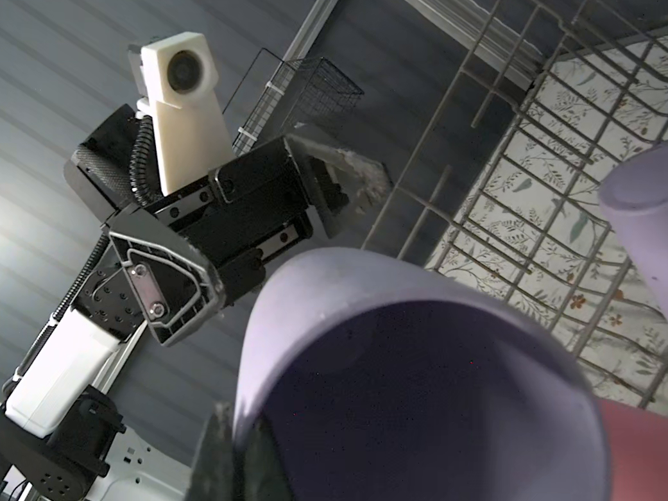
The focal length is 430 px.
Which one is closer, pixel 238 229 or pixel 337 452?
pixel 337 452

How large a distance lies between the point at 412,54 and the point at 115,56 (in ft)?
1.755

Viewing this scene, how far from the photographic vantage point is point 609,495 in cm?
10.1

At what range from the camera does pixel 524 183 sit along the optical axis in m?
0.689

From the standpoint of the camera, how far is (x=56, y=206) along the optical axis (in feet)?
2.235

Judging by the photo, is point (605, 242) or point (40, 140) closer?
point (605, 242)

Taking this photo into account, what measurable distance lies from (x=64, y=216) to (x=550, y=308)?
72.7 cm

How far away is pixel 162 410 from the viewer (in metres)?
0.805

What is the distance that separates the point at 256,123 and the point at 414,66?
312 millimetres

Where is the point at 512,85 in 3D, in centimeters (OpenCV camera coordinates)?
(32.1, -29.1, 85.7)

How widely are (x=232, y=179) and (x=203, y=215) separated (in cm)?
2.6

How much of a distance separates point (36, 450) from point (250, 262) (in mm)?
353

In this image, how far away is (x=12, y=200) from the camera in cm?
65.8

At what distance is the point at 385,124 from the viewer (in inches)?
32.02

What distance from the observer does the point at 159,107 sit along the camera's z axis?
0.213 meters

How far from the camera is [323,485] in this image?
13.3cm

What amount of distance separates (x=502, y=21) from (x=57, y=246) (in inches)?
34.31

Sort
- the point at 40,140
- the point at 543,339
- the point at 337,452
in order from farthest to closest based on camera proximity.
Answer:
the point at 40,140
the point at 337,452
the point at 543,339

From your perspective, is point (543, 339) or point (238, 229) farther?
point (238, 229)

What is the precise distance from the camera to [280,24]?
72.2cm

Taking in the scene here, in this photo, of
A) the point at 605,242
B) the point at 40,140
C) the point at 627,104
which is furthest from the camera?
the point at 40,140

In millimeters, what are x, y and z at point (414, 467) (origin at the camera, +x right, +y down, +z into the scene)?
(20, 55, 135)

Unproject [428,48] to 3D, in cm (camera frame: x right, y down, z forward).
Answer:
(16.8, -34.9, 80.8)
